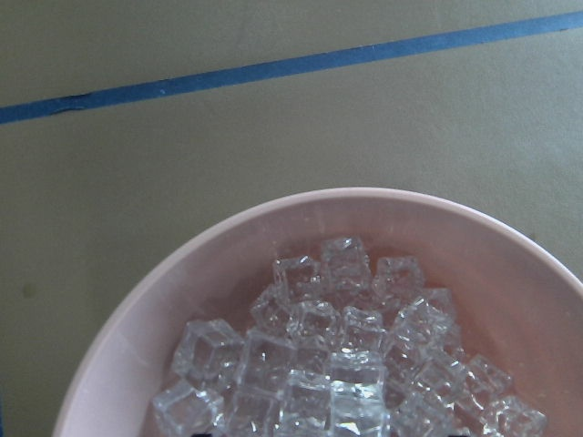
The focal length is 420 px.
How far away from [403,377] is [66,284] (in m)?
0.183

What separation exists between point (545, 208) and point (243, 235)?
0.635ft

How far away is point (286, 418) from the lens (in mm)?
177

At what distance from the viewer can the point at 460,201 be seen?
0.247m

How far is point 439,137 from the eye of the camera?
0.251m

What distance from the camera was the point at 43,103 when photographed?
244mm

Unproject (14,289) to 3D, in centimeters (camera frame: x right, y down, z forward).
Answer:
(-15.3, 4.0, 23.1)

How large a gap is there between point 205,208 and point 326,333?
10.0cm

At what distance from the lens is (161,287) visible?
0.145m

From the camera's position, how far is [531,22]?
263mm

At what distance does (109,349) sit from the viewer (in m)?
0.141

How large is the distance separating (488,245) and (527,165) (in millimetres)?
126

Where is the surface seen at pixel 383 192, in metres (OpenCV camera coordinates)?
(0.032, -0.009, 0.146)

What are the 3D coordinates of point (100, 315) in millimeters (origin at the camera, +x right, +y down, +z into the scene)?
(-106, 54, 231)

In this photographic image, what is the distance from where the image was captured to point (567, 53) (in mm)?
261

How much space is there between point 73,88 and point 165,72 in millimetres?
54

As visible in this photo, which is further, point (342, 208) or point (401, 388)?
point (401, 388)

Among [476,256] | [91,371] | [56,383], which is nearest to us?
[91,371]

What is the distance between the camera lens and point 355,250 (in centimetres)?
19.2

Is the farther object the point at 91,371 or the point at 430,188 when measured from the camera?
the point at 430,188

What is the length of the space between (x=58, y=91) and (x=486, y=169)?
256 mm

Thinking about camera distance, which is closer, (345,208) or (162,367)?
(345,208)

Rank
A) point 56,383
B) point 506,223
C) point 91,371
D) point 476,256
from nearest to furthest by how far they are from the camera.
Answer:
point 91,371 < point 476,256 < point 56,383 < point 506,223
